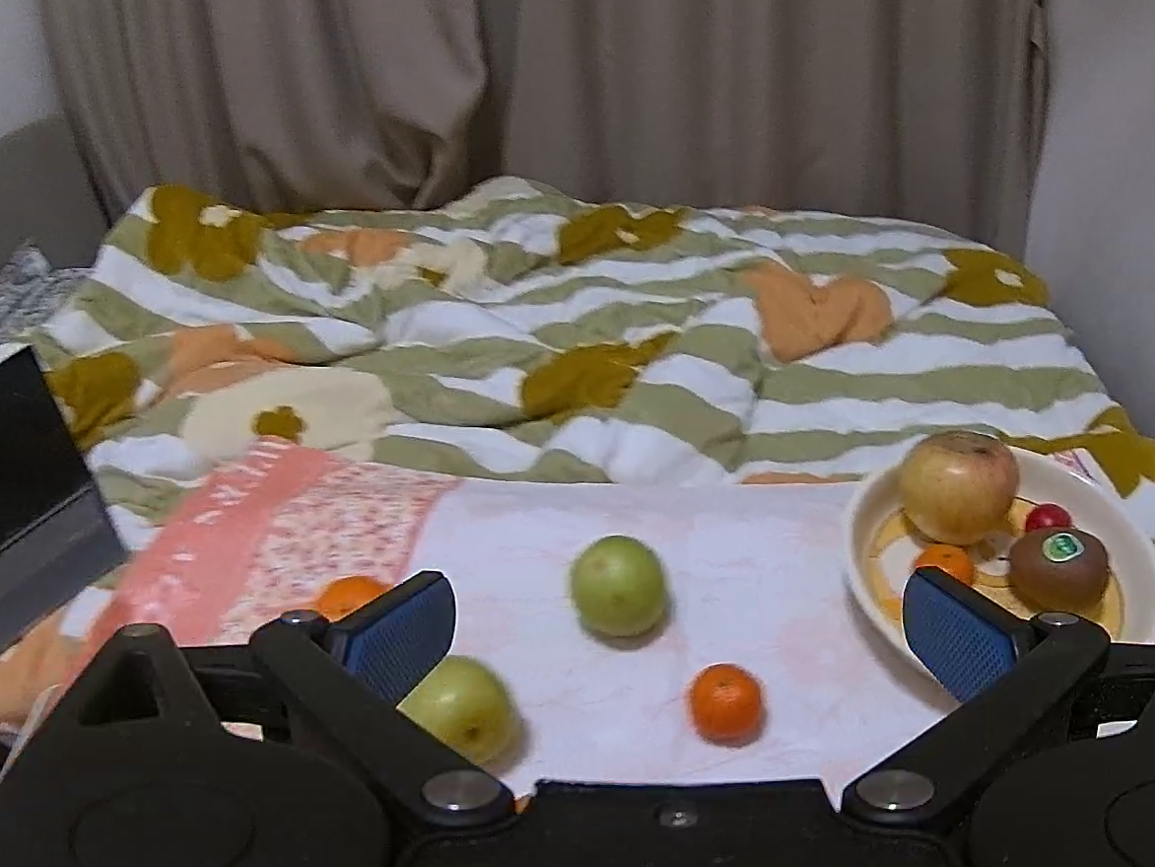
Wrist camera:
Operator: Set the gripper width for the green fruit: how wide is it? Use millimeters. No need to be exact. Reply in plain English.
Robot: The green fruit is roughly 51 mm across.
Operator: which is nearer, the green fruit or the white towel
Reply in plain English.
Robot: Depth-wise, of the green fruit and the white towel, the nearer is the green fruit.
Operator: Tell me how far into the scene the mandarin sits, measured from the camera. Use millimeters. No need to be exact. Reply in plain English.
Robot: The scene depth at the mandarin is 321 mm.
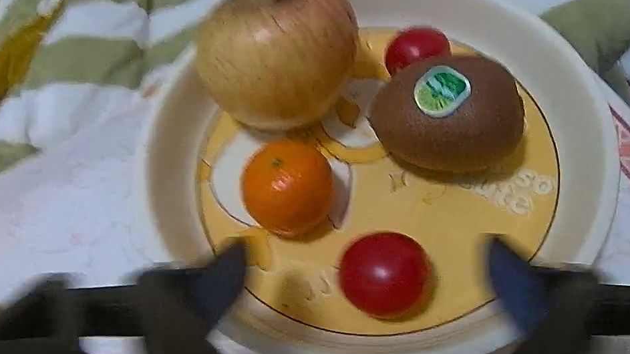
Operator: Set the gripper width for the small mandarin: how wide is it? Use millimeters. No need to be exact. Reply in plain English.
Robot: The small mandarin is roughly 37 mm across.
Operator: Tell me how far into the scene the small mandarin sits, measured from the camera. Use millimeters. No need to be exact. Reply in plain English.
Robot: The scene depth at the small mandarin is 184 mm.
